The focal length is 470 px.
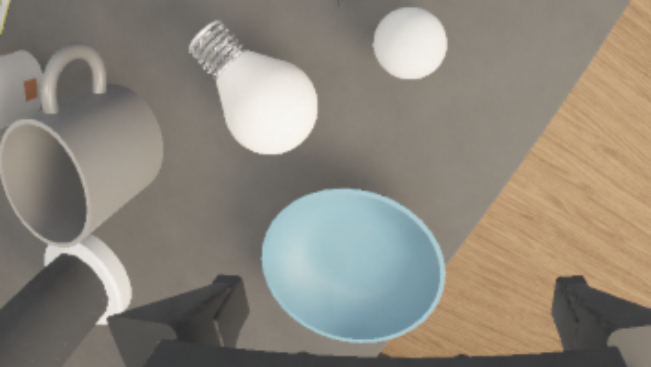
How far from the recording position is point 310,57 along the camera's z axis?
0.28 m

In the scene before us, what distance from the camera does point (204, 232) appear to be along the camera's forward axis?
1.133 feet

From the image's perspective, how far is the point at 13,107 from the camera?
0.29 meters

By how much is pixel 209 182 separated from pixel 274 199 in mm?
49

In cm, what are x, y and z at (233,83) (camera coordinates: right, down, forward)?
(-5.0, -5.3, 24.5)

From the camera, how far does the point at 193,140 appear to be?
1.038 ft

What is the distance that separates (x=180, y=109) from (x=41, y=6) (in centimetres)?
15.1

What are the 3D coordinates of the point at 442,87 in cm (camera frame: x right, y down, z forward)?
(6.9, -5.7, 26.6)

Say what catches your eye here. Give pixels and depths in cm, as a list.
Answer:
- bowl [353,265]: 32.4 cm
- mug [98,144]: 25.7 cm
- bulb [257,92]: 23.9 cm
- ball [409,43]: 22.3 cm

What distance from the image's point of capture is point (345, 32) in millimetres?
266

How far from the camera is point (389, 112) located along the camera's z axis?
280mm

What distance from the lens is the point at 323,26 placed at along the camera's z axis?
26.7 cm

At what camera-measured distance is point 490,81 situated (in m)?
0.26
